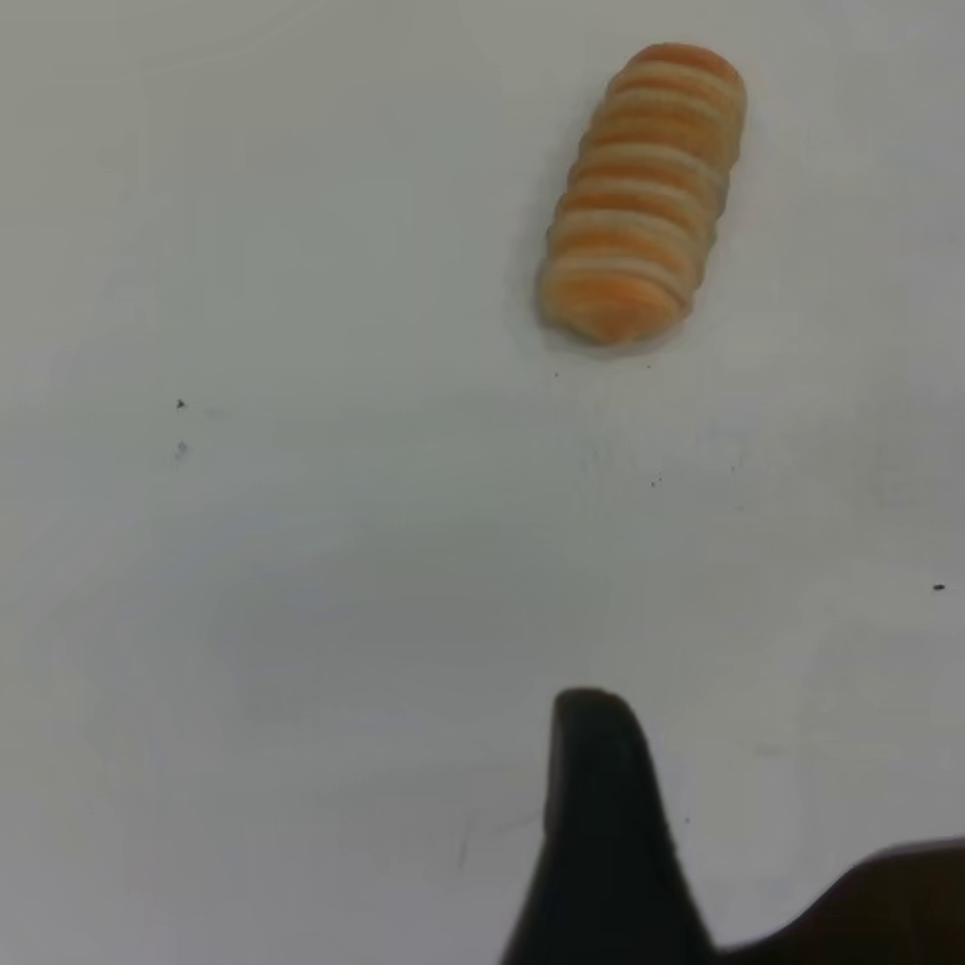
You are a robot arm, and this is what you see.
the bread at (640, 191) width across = 6 centimeters.
